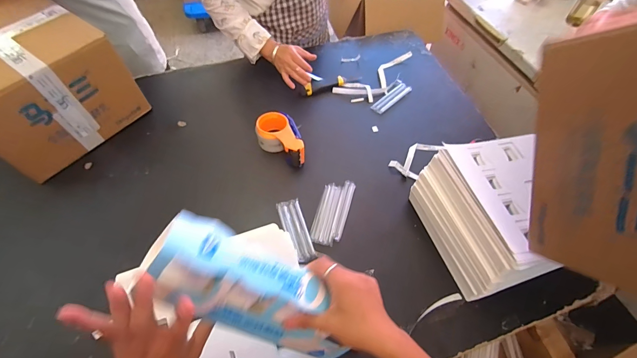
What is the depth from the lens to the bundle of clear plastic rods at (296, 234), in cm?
69.2
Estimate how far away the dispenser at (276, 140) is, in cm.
79.1
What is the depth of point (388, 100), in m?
0.90
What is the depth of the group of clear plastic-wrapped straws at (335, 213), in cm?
71.4
